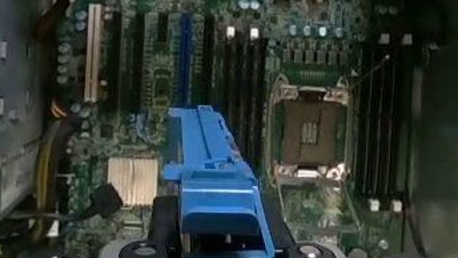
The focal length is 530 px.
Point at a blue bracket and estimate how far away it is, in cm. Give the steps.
Position in the image: (229, 252)
Edges: (186, 235), (267, 222)
Size in the image = √((267 - 186)² + (235 - 222)²) = 82 px
True size ≈ 1.8 cm
Distance from the camera = focal length · true size / size in the image = 530 · 1.8 / 82 = 11.6 cm
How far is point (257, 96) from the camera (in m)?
0.47
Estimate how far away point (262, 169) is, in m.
0.48
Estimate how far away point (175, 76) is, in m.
0.48
